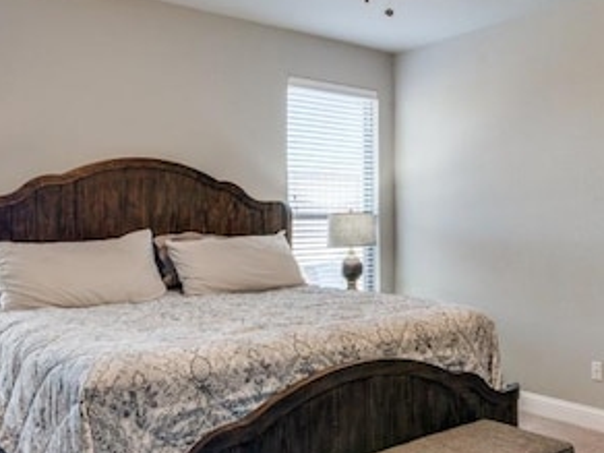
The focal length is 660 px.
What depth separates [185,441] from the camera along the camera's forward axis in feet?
6.63

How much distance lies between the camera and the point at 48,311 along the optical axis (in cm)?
318

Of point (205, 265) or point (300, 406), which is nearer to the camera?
point (300, 406)

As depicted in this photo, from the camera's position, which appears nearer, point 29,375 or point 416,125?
point 29,375

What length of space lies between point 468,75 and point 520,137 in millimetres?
673

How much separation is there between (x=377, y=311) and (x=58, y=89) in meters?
2.33

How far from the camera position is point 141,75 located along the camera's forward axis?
423cm

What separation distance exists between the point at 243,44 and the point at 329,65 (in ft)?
2.39

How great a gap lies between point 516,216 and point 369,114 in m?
1.56

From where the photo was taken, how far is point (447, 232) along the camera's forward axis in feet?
15.9

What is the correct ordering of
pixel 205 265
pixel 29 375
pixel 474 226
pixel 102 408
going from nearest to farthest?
1. pixel 102 408
2. pixel 29 375
3. pixel 205 265
4. pixel 474 226

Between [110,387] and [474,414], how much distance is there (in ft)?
4.80

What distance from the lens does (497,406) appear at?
2722mm

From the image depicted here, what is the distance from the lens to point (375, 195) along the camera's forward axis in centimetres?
530

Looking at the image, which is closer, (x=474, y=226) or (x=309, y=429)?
(x=309, y=429)

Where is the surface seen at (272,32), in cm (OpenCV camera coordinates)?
(-19, -137, 473)

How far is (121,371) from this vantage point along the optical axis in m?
1.97

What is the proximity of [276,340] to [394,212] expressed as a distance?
10.6 ft

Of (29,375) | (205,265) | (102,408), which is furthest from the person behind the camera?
(205,265)

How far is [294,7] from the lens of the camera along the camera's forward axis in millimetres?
4277

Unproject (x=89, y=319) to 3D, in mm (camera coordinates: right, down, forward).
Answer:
(-859, 386, 2892)

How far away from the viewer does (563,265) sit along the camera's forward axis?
3.98 m

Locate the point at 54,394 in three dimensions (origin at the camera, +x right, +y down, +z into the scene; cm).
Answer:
(-72, 50, 209)
